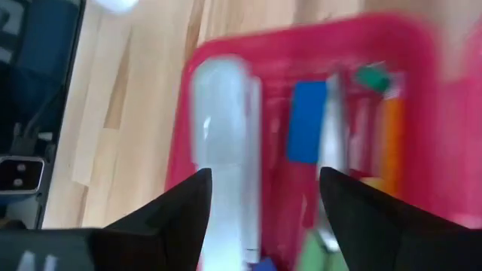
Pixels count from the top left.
1. The spot at pixel (222,113), left of the hand or right of it? Use a full sentence.
Relative to my fingers, the spot at pixel (222,113) is on my left.
2. Distance from the jaw tips to the spot at pixel (222,113) along the approach axis? Give it in m. A rough figure will do. Use a full sentence.
Along where the gripper points, the separation between its tips and the spot at pixel (222,113) is 0.04 m.
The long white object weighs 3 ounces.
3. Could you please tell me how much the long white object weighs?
The long white object weighs 3 ounces.
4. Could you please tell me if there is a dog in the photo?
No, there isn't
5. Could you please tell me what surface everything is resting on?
A light wooden tabletop
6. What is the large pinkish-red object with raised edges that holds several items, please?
A tray
